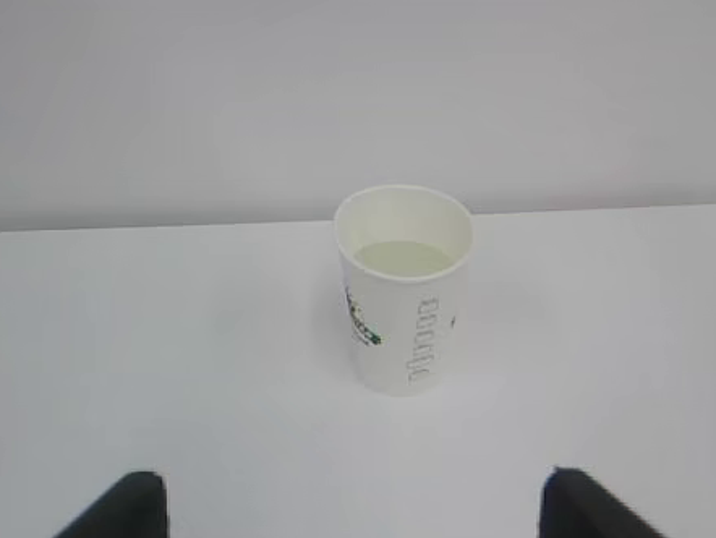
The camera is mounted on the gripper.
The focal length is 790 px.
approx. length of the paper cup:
132 millimeters
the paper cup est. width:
67 millimeters
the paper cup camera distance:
428 millimeters
